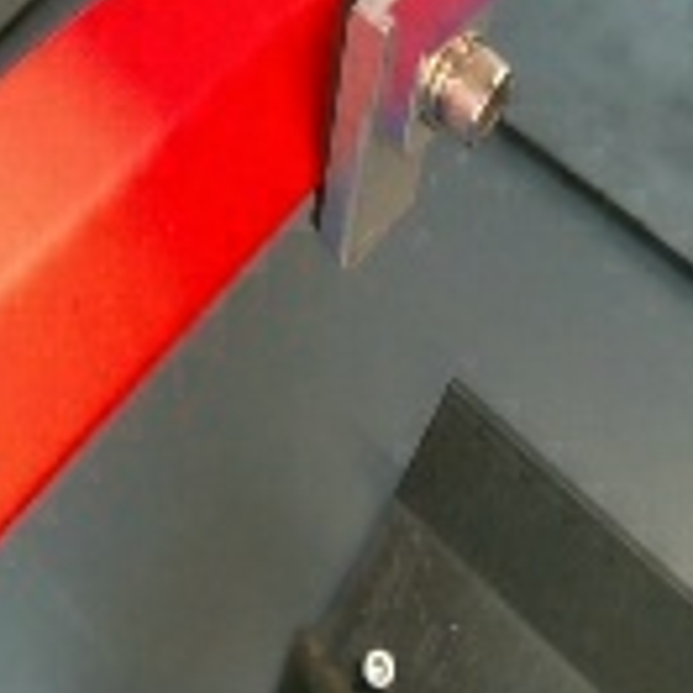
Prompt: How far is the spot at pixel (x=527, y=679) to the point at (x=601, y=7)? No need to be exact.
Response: 217 mm

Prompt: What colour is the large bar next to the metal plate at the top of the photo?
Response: Red

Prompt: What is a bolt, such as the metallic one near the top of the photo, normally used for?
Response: A bolt is normally used to fasten parts together.

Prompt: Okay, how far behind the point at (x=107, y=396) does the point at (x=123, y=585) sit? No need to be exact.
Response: 182 mm

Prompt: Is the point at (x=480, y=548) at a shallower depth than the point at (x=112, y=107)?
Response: nope

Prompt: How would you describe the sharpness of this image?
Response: The image is blurry and lacks fine detail.

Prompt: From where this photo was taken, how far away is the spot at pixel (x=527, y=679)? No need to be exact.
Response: 301 mm

